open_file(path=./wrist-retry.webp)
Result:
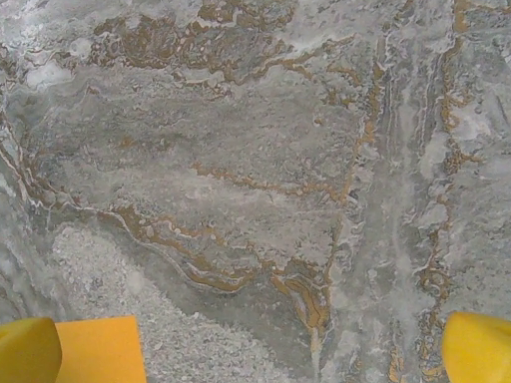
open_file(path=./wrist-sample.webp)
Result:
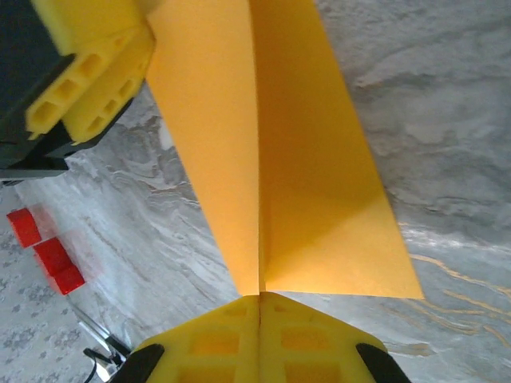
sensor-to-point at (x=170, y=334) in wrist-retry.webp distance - 196 millimeters
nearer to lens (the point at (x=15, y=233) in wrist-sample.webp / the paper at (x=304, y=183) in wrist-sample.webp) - the paper at (x=304, y=183) in wrist-sample.webp
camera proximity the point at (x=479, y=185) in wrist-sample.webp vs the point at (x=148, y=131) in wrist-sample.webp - the point at (x=479, y=185) in wrist-sample.webp
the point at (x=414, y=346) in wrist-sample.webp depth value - 119 millimeters
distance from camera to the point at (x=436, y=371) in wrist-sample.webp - 117 millimeters
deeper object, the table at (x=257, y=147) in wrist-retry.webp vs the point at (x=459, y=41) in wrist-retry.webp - the table at (x=257, y=147) in wrist-retry.webp
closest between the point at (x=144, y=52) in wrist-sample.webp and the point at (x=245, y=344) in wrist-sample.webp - the point at (x=245, y=344) in wrist-sample.webp
